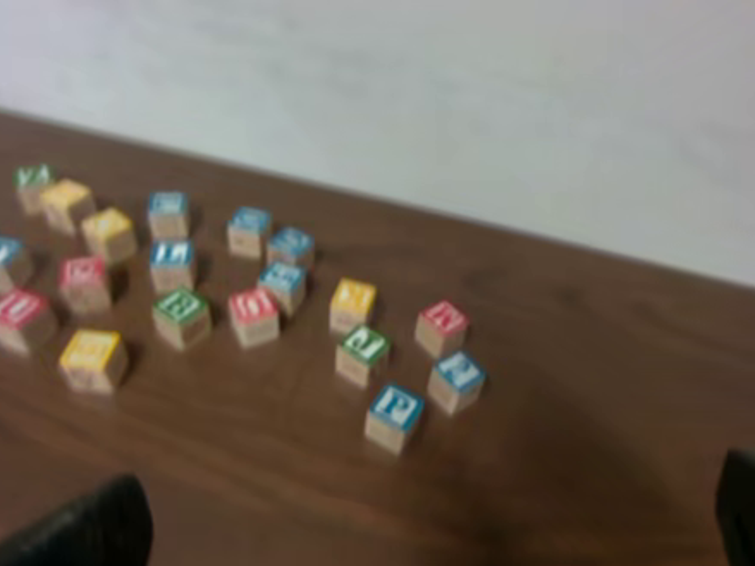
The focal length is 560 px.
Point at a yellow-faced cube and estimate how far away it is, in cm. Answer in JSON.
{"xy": [93, 358], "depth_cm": 37.8}
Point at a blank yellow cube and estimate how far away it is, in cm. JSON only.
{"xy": [353, 295], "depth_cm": 45.3}
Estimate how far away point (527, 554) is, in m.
0.359
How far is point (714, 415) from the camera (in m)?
0.461
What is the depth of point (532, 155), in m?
0.535
